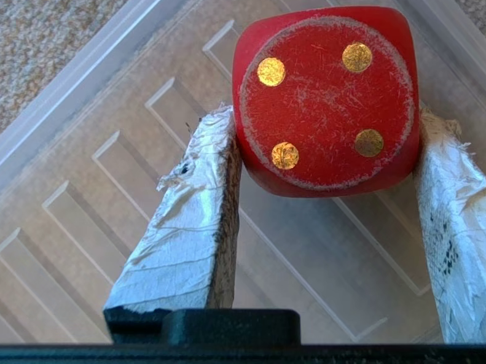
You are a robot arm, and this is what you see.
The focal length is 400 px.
the red die located at (324, 99) est. width	2.1 inches
the red die located at (324, 99) camera distance	4.4 inches
